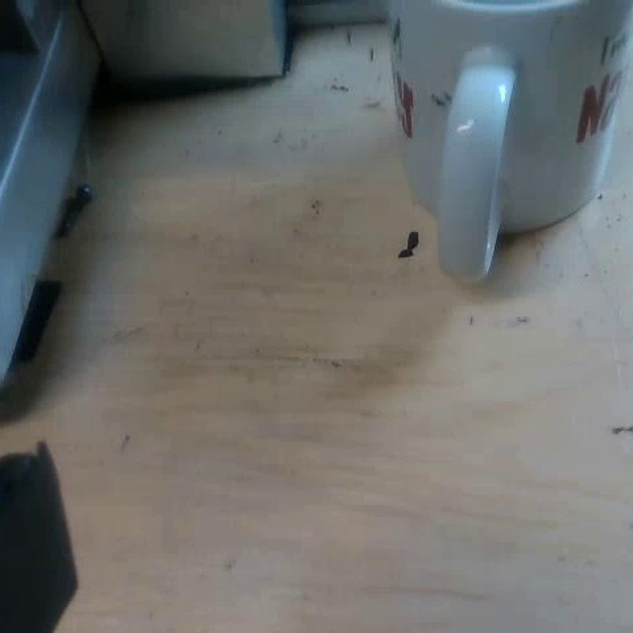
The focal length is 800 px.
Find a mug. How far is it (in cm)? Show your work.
Position in the image: (545, 132)
Edges: (401, 139), (611, 139)
Size in the image = 611 - 401 = 210 px
Real size ≈ 7.3 cm
Distance = focal length · real size / size in the image = 800 · 7.3 / 210 = 27.8 cm
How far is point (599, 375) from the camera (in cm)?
26.6
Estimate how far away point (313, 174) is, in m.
0.330
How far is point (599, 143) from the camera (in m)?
0.281
